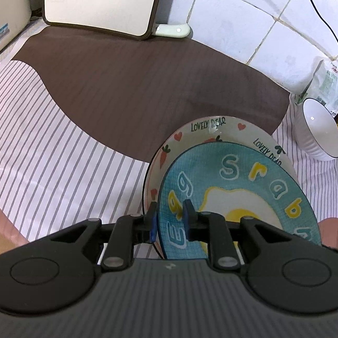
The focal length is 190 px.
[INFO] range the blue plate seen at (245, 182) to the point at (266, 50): 11.4in.
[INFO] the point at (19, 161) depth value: 7.4in.
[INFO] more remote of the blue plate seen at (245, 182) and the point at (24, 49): The point at (24, 49).
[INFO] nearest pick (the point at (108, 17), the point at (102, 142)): The point at (102, 142).
